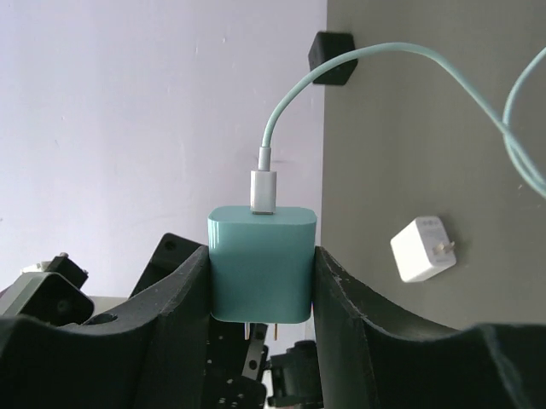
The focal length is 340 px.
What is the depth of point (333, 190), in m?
0.652
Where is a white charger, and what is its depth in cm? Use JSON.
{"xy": [423, 248], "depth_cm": 33.2}
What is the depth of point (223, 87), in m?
0.702
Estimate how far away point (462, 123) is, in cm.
31.8
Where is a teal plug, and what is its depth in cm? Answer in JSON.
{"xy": [262, 264], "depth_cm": 12.7}
